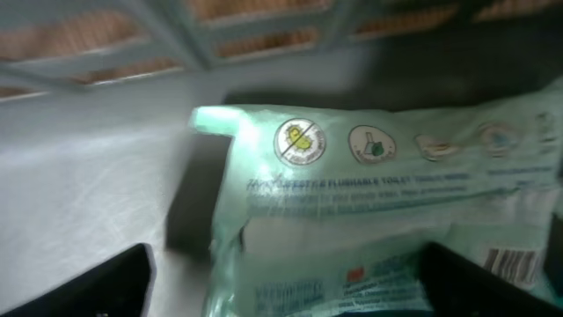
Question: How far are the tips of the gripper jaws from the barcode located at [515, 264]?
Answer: about 76 millimetres

